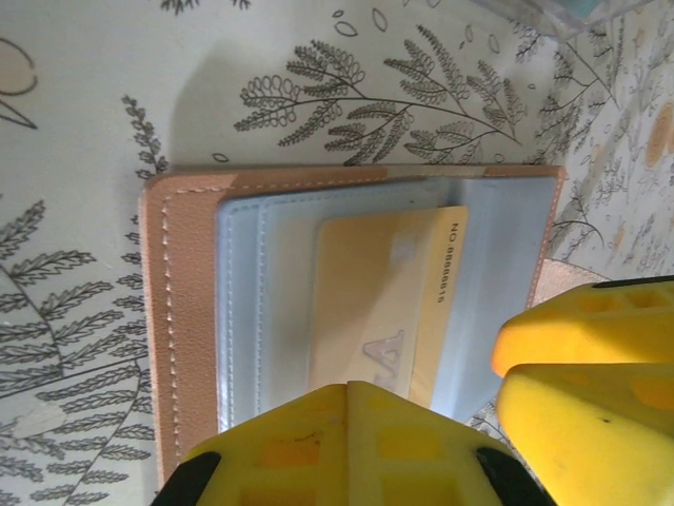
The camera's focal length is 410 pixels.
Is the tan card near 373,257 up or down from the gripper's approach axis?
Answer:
Up
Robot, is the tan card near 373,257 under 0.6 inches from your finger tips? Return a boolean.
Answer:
False
